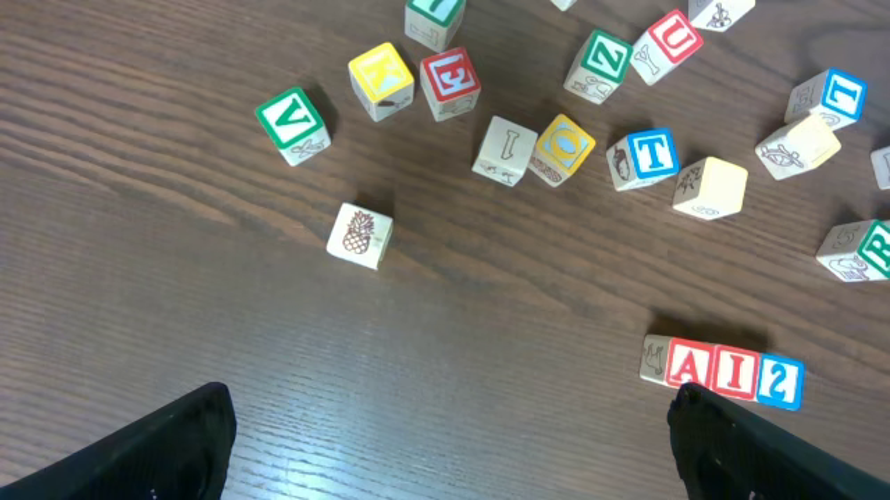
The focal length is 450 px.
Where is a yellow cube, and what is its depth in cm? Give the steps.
Position in the image: (709, 195)
Edges: (703, 218), (718, 159)
Apparent size = sqrt((718 - 703)**2 + (218 - 159)**2) = 61 px
True size ~ 4.0 cm
Depth = focal length * true size / apparent size = 450 * 4.0 / 61 = 29.5 cm
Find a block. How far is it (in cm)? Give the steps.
Position in the image: (288, 117)
Edges: (272, 139), (316, 112)
Apparent size = sqrt((316 - 272)**2 + (139 - 112)**2) = 52 px
True size ~ 3.0 cm
Depth = focal length * true size / apparent size = 450 * 3.0 / 52 = 26.0 cm
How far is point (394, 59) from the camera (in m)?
0.27
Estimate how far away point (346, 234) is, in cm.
25.7
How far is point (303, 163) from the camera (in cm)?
28.9
